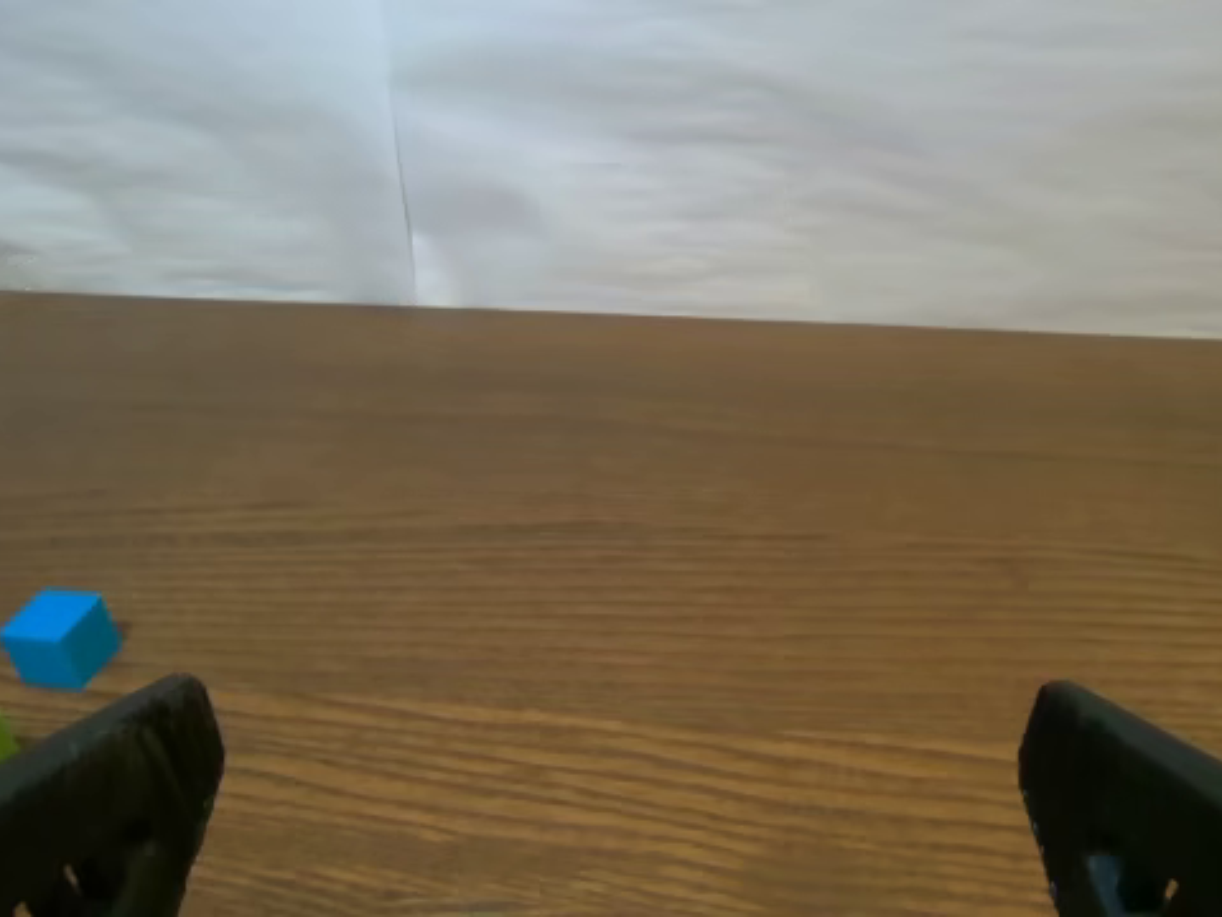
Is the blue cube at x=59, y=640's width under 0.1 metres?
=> Yes
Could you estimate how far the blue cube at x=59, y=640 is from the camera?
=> 31.5 centimetres
